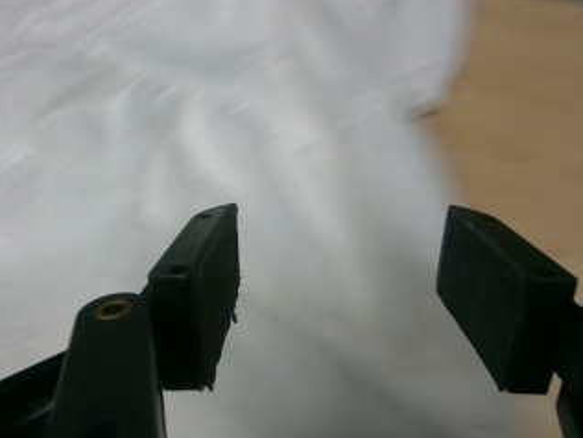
How far does pixel (456, 21) lie from the point of view of this shot in mm? Answer: 289
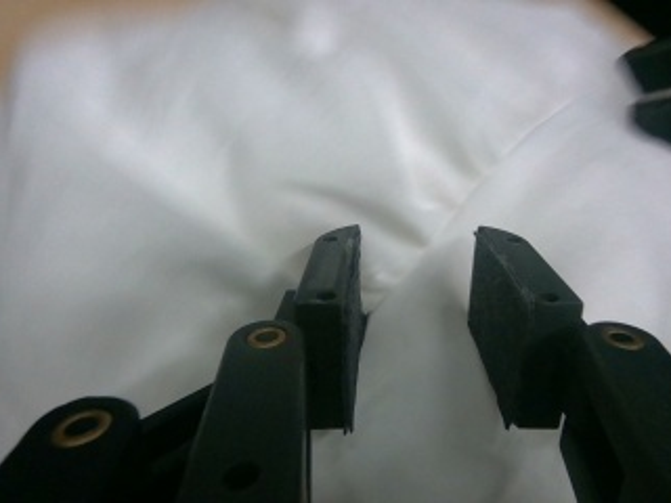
How far does pixel (93, 355) lie from the point of view of this shot in mm? Answer: 141
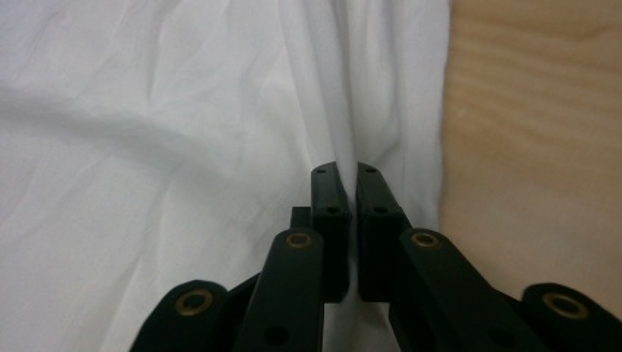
How far does pixel (568, 84) lie from the point of view of this shot in mm? Answer: 129
